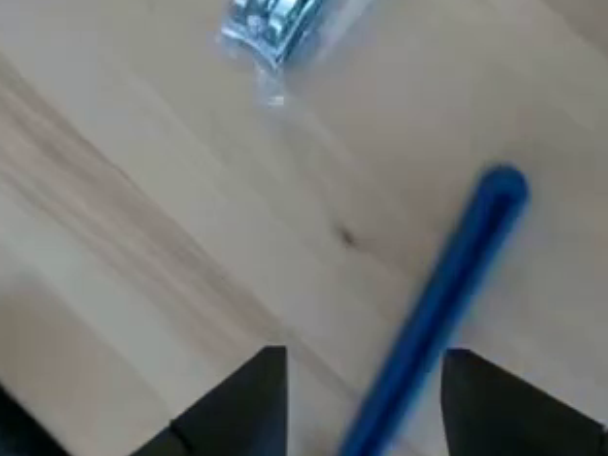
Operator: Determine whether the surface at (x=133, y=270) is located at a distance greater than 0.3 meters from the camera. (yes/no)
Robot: No.
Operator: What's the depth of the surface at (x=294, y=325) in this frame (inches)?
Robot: 6.3 inches.
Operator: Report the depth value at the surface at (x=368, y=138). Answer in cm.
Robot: 14.2 centimeters.
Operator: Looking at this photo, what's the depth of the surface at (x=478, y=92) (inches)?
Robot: 5.2 inches.
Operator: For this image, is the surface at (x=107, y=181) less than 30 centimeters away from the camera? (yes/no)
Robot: Yes.
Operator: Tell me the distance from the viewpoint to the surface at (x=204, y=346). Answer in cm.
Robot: 17.1 centimeters.
